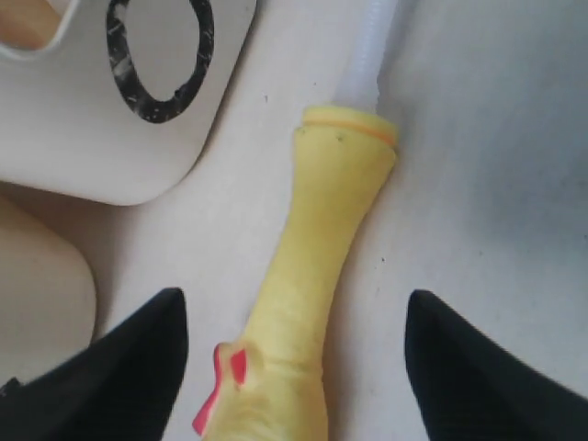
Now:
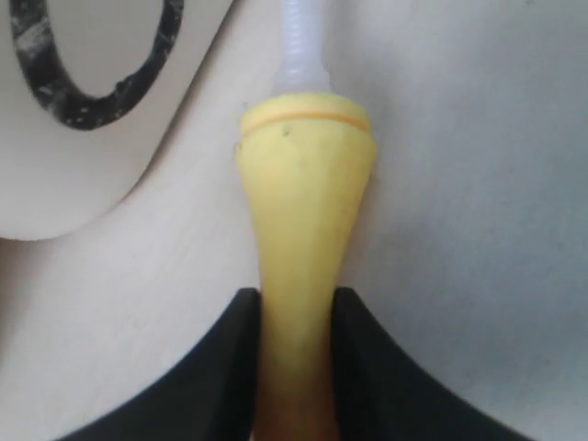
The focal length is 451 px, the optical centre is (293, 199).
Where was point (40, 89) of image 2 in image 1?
[129, 98]
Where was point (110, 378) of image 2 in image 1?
[187, 290]
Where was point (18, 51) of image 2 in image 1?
[115, 76]
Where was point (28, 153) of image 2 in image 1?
[124, 141]
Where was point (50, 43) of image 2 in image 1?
[132, 69]
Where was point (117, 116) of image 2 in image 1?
[178, 112]
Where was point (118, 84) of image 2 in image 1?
[175, 91]
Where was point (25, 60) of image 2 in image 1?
[119, 81]
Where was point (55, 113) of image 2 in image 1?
[139, 113]
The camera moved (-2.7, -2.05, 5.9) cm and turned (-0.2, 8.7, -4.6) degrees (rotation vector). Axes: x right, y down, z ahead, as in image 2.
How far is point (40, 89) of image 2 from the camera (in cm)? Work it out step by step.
Same point in image 1: (129, 98)
Lens distortion: small
Corrected for the turn = (129, 98) rotated by (0.2, -8.7, 4.6) degrees = (56, 73)
Shift in x = 56 - 40 = 16 px
Pixels from centre = 56 - 293 = -237 px
Depth = (focal length * move right - pixels from centre * move ahead) / shift = (451 * (-2.7) - (-237) * 5.9) / 16 = (-1217.7 - (-1398.3)) / 16 = 180.6 / 16 = 11.3 cm
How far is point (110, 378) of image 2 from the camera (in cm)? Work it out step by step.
Same point in image 1: (187, 290)
Lens distortion: small
Corrected for the turn = (187, 290) rotated by (0.2, -8.7, 4.6) degrees = (104, 281)
Shift in y = 281 - 378 = -97 px
Pixels from centre = 281 - 199 = 82 px
Depth = (focal length * move down - pixels from centre * move ahead) / shift = (451 * (-2.05) - 82 * 5.9) / (-97) = (-924.55 - 483.8) / (-97) = -1408.35 / (-97) = 14.5 cm
